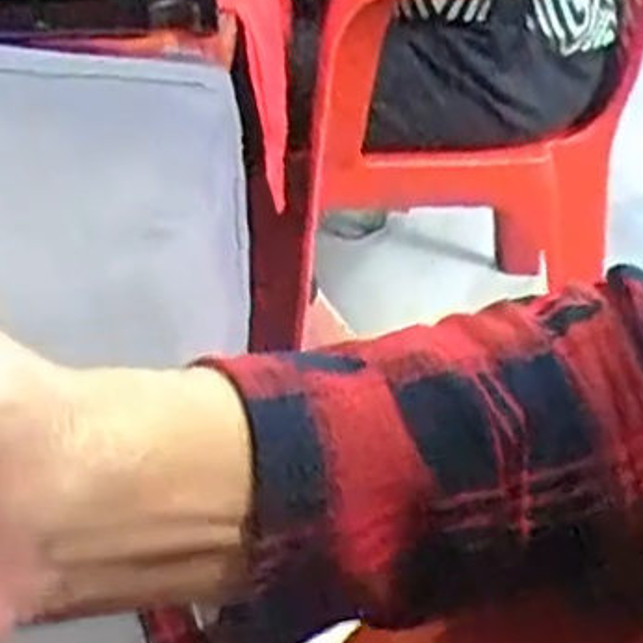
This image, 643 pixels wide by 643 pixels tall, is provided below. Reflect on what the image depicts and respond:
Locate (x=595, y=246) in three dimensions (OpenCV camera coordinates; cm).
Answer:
(28.6, -7.8, 125.2)

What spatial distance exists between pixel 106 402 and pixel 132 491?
18mm

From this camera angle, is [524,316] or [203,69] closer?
[524,316]

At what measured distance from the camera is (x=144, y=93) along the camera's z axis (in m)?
0.601

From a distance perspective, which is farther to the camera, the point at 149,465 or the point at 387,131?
the point at 387,131

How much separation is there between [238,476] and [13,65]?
43.0 centimetres

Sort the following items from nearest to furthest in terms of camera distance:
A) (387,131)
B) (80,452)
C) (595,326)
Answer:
(80,452) → (595,326) → (387,131)

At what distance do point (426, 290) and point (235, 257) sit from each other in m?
0.916

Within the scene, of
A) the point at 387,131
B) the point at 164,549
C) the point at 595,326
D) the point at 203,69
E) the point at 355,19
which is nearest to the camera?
the point at 164,549

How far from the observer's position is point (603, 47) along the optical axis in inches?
40.93

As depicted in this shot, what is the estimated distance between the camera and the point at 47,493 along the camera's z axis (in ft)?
0.674

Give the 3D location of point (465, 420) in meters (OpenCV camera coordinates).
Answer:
(0.035, 0.024, 0.285)

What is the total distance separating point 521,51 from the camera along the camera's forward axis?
1.002m

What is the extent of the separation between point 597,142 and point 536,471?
84.2 centimetres

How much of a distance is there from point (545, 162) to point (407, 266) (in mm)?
497

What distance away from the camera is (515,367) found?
0.999 ft

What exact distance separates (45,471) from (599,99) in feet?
3.063

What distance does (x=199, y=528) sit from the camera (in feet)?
0.792

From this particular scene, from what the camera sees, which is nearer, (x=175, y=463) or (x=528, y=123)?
(x=175, y=463)

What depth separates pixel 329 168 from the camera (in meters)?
0.988

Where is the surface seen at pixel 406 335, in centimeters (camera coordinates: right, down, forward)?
(2.2, 0.4, 30.5)

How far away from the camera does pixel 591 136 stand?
1074mm

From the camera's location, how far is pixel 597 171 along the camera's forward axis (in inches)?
44.60
